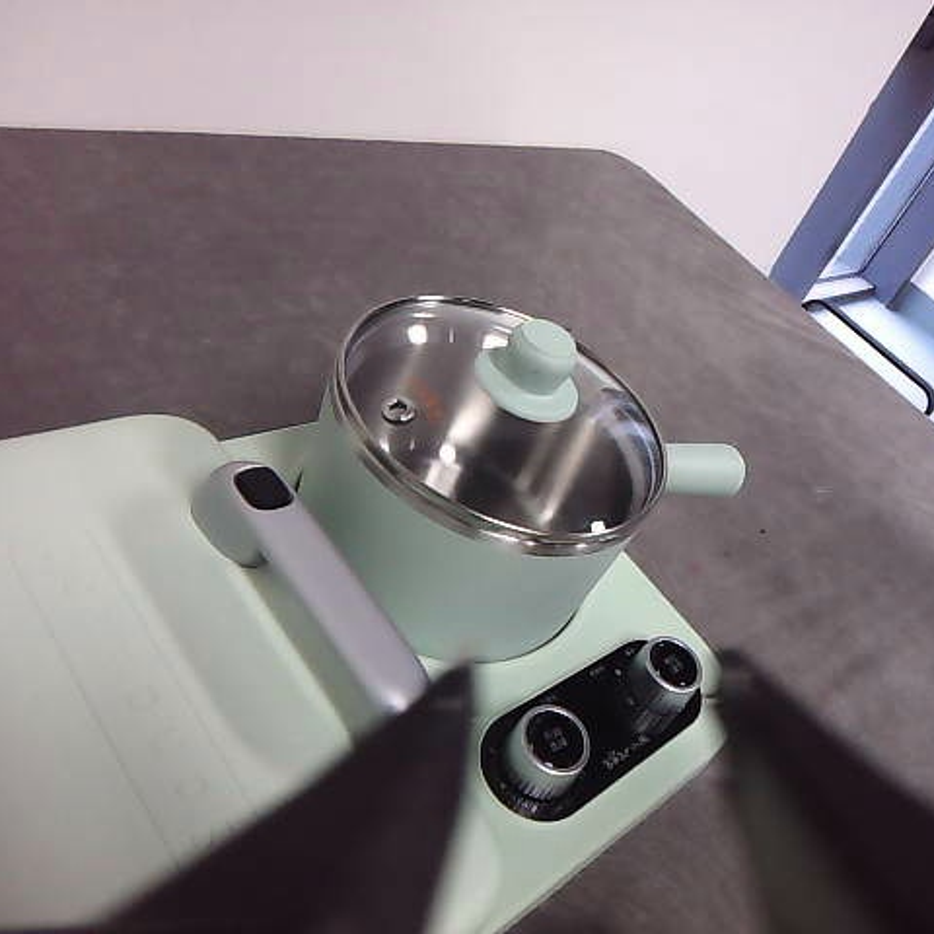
Input: Does the extended centerline of the gripper come within 1.3 inches of the lid @ 450,431?
Output: No.
Input: By how much should the gripper move forward to bring its tips level with the lid @ 450,431? Answer in a sentence.
Output: The lid @ 450,431 lies ahead of the gripper tips, along the gripper axis, by 9.7 inches.
